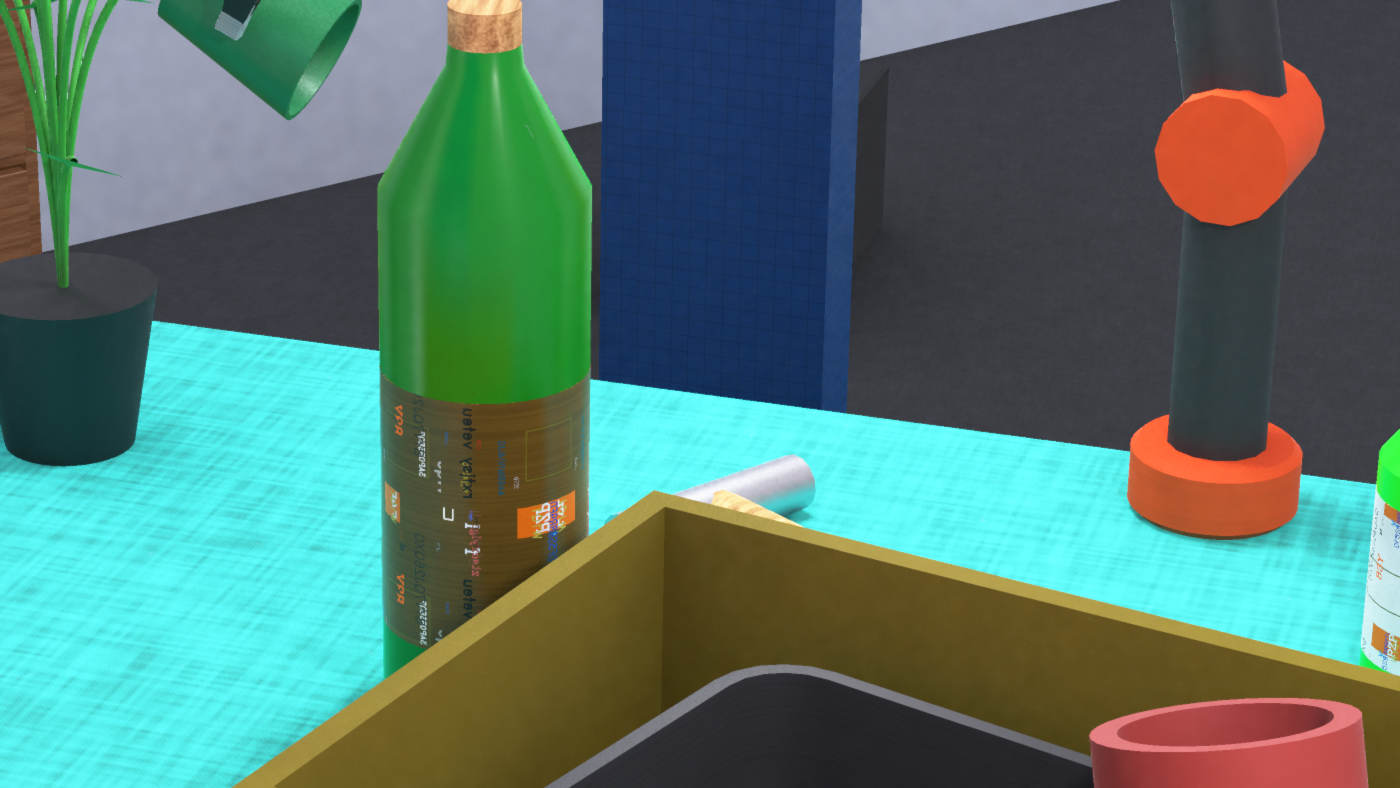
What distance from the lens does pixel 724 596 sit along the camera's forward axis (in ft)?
5.177

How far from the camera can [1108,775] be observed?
1346 millimetres

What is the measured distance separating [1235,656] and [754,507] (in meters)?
0.384

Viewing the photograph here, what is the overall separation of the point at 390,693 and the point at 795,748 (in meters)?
0.187

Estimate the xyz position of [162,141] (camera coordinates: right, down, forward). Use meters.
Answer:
(-0.646, -0.303, 4.670)

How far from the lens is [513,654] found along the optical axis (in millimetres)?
1490

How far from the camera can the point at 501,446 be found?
5.219ft

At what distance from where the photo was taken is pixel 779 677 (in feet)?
4.973

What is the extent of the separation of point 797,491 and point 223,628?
28.8 centimetres

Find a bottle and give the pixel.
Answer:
[480,339]

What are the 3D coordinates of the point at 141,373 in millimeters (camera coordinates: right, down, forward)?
(-273, -10, 1904)

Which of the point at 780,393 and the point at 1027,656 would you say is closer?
the point at 1027,656

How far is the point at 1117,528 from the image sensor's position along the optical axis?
1855 millimetres

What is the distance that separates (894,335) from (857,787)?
2917 mm

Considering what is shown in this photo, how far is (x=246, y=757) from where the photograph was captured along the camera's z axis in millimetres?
1626

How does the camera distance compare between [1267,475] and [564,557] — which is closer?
[564,557]

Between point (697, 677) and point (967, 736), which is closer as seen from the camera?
point (967, 736)

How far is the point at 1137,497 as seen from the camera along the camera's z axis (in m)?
1.861
